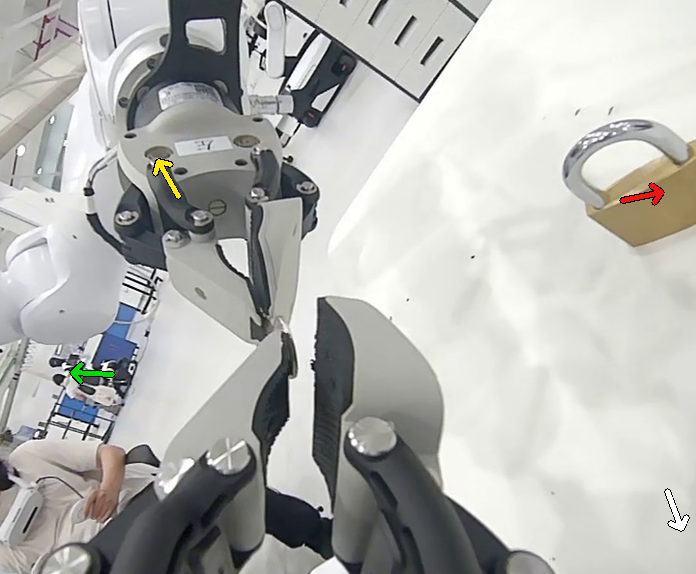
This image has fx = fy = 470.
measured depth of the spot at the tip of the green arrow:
4.495 m.
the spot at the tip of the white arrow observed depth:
0.153 m.
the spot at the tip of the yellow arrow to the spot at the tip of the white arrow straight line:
0.226 m.
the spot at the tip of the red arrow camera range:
0.190 m.
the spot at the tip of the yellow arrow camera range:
0.185 m.
